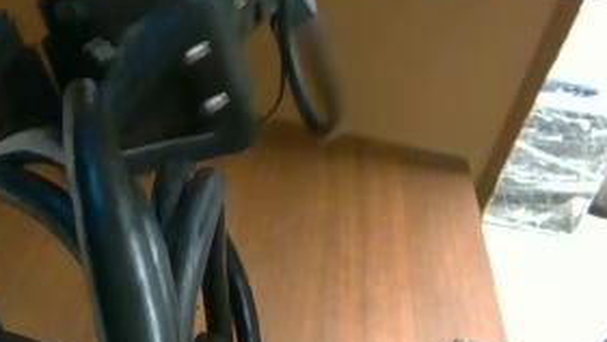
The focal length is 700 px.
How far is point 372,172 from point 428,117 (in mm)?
113

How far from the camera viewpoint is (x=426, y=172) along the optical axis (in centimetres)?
96.0

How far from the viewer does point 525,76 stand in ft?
3.053

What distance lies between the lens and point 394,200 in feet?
2.936

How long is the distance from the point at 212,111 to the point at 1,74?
114 millimetres

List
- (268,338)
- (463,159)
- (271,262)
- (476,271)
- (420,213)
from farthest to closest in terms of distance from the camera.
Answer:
(463,159) → (420,213) → (476,271) → (271,262) → (268,338)

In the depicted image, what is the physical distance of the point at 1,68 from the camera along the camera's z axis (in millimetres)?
302

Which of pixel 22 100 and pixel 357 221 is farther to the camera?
pixel 357 221

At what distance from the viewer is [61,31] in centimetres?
31.4

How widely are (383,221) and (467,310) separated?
0.142m

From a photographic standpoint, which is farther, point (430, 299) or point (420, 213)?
point (420, 213)

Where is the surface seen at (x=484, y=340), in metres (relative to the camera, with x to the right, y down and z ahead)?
(0.172, 0.164, 0.737)

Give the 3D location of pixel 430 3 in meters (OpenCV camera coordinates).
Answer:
(0.152, -0.206, 0.885)

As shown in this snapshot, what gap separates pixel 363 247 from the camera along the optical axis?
0.810 meters

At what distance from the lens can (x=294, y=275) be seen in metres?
0.749

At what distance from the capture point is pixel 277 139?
3.117 ft

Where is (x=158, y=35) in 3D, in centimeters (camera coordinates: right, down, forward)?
(-5.1, -4.7, 23.9)

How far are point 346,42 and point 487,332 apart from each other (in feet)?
1.273

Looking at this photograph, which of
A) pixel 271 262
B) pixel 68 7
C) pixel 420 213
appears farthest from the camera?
pixel 420 213

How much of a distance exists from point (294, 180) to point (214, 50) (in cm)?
63.0

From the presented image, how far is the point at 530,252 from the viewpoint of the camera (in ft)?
7.567

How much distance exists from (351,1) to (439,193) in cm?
26.5

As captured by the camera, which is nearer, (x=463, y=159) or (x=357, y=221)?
(x=357, y=221)
